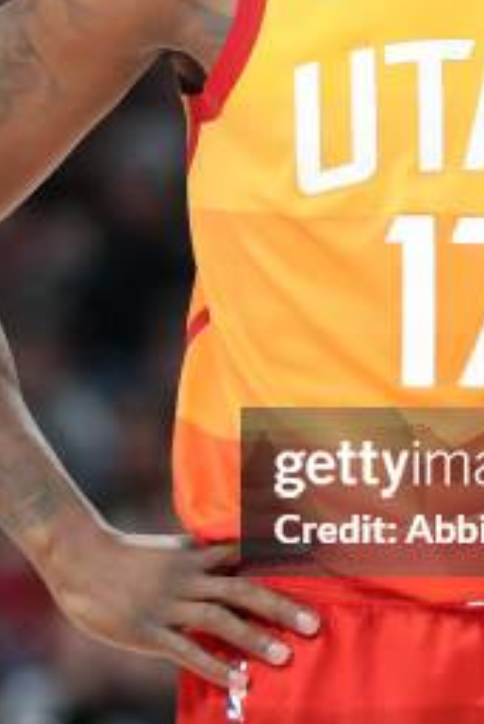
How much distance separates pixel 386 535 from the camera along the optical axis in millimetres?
7419

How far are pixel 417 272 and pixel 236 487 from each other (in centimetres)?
37

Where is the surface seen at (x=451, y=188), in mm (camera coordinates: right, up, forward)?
(224, 186, 7358)

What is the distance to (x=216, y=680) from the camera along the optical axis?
24.7 feet

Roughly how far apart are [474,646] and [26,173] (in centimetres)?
82

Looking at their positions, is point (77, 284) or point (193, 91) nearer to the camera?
point (193, 91)

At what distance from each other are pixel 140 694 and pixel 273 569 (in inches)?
403

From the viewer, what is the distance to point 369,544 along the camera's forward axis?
742 centimetres

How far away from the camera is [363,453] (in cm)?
741

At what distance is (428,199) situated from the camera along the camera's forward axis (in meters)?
7.35

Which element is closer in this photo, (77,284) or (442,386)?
(442,386)

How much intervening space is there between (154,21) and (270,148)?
0.71 ft

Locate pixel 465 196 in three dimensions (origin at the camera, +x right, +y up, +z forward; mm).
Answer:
(239, 177, 7354)

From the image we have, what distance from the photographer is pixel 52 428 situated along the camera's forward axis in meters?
19.9

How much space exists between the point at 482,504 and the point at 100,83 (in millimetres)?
663

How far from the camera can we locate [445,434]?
7403 millimetres

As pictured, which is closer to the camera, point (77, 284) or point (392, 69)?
point (392, 69)

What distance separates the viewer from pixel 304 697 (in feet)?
24.2

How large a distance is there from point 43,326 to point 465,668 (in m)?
13.5

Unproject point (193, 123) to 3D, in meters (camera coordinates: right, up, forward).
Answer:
(-0.05, 0.27, 7.65)

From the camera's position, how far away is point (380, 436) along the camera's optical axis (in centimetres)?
739
